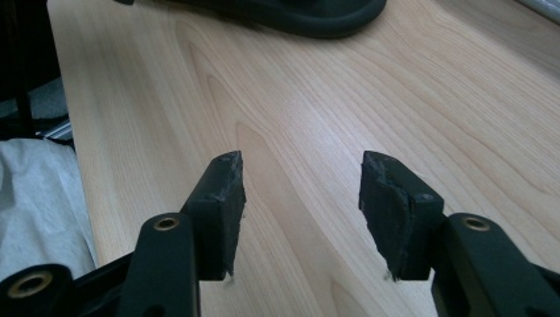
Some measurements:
Where along the depth axis is point 185,222, counting from the camera (millimetres)? Roughly is fine. Format: JSON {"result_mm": 66}
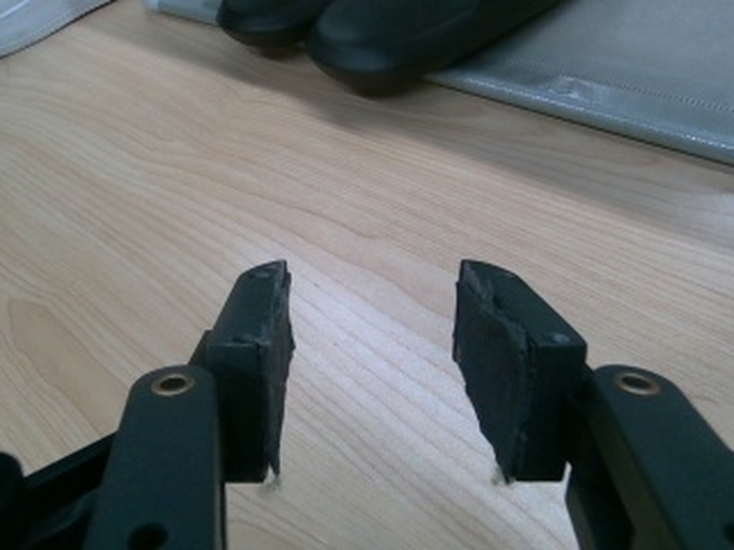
Where along the depth axis is point 237,175, counting from the camera (millimetres)? Roughly is fine. Format: JSON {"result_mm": 272}
